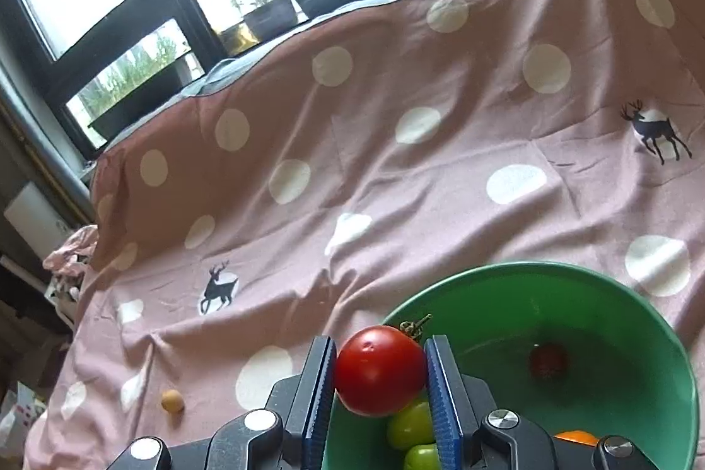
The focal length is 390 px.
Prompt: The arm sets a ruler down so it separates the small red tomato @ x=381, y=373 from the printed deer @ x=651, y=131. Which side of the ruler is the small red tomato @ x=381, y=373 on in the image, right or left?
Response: left

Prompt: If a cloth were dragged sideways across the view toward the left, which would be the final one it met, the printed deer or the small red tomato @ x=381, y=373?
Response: the small red tomato

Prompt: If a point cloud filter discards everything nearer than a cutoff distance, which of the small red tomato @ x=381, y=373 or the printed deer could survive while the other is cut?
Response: the printed deer

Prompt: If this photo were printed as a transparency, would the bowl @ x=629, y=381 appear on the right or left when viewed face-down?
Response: left

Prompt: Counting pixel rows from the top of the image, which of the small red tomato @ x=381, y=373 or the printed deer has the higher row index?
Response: the small red tomato

